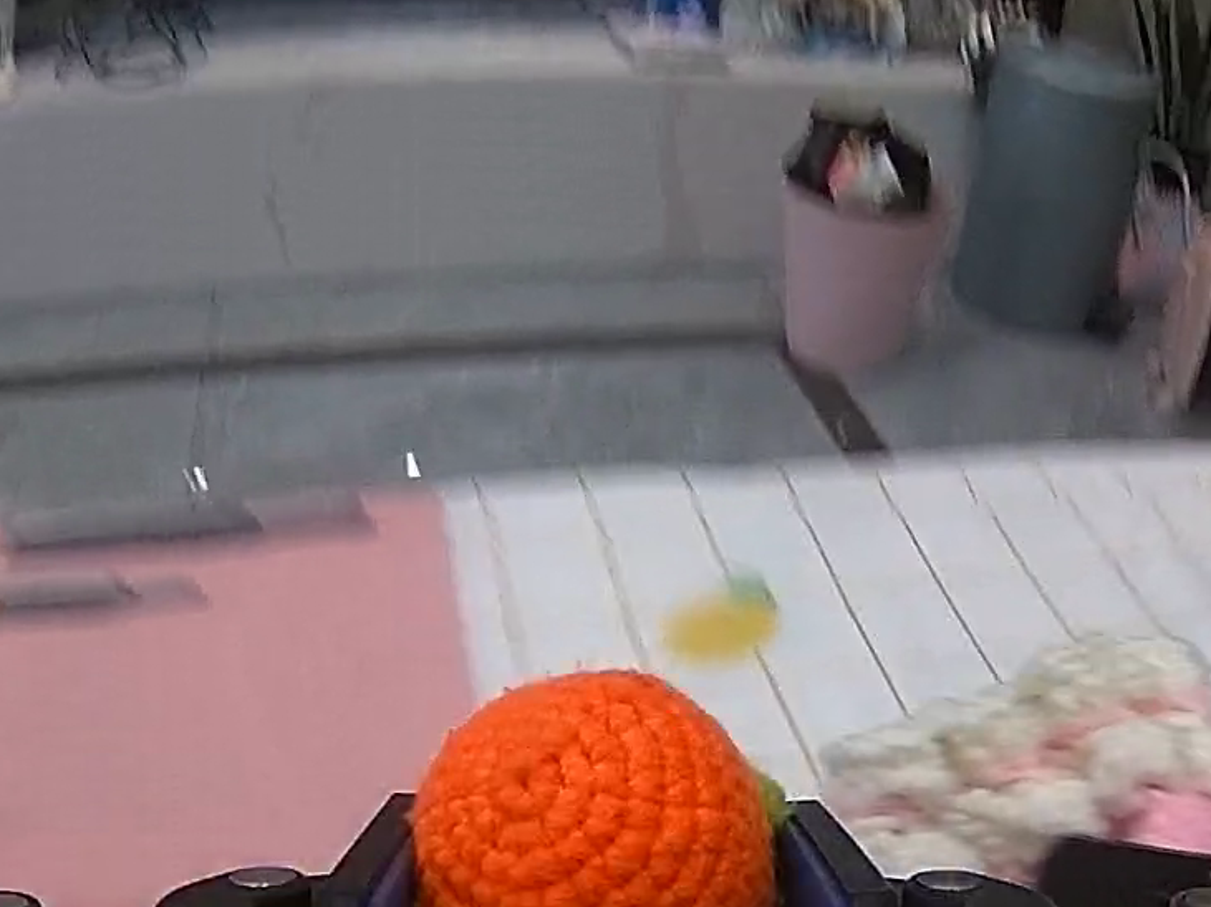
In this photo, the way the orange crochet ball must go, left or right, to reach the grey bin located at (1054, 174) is right.
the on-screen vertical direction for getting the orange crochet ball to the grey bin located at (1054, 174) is up
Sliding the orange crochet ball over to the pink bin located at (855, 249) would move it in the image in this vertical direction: up.
